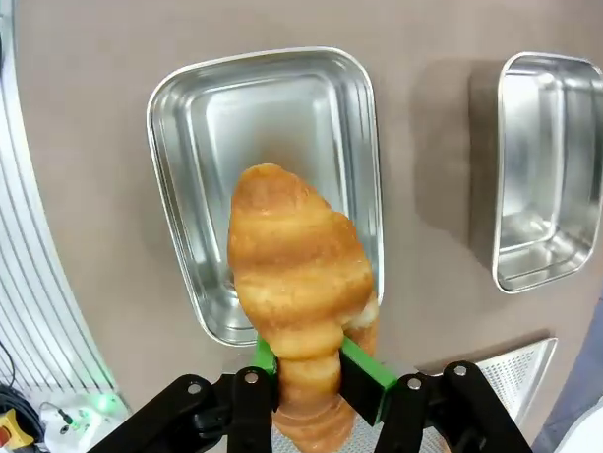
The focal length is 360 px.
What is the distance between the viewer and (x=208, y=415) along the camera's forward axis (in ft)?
0.295

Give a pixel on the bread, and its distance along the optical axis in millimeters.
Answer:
(299, 276), 110 millimeters

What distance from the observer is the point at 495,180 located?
0.220 m

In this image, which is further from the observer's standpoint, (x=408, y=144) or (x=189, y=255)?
(x=408, y=144)

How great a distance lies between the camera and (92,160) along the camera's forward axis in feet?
0.773

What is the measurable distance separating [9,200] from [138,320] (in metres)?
0.287

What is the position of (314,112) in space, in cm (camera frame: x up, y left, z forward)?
(7.8, -0.9, 23.5)

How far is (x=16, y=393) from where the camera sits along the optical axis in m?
0.490

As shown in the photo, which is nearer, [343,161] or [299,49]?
[299,49]

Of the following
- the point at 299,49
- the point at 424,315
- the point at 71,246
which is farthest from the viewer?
the point at 424,315

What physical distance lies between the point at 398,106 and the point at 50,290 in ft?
1.637

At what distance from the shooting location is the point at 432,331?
325 mm

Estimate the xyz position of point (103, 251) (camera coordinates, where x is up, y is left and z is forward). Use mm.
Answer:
(-20, 163, 262)

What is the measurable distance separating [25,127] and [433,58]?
325 mm

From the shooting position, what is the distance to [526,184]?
0.280 m

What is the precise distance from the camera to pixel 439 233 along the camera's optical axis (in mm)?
286

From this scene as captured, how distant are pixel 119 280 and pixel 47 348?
0.354 metres

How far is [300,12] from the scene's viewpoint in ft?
0.708

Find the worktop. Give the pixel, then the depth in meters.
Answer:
(428, 139), 0.257 meters
